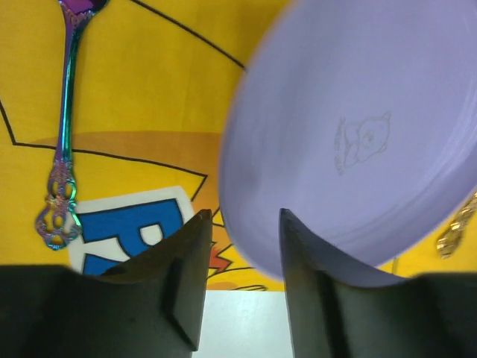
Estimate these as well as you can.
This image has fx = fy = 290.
[INFO] the fork at (65, 112) L-R distance from jaws: left by 0.093 m
[INFO] the fork at (65, 112) depth value: 0.149 m
